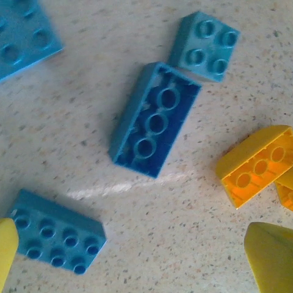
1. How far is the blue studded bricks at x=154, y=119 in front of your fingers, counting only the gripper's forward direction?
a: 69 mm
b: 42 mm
a: 69 mm
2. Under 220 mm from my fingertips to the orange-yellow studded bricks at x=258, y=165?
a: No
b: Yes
b: Yes
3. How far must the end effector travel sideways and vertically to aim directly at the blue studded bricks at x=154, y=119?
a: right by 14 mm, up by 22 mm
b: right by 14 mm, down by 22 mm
a: right by 14 mm, up by 22 mm
